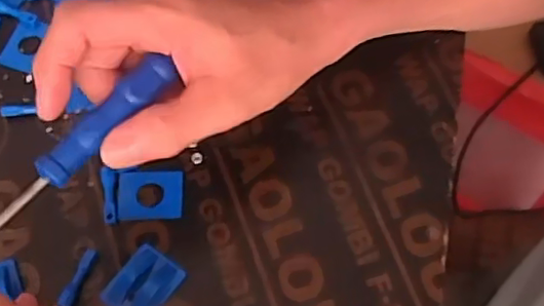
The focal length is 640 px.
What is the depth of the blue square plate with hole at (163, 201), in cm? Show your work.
Edge pixels: (117, 196), (183, 196)
Actual size ≈ 4.2 cm
Size in the image = 183 − 117 = 66 px
Distance from the camera = focal length × actual size / size in the image = 640 × 4.2 / 66 = 40.7 cm
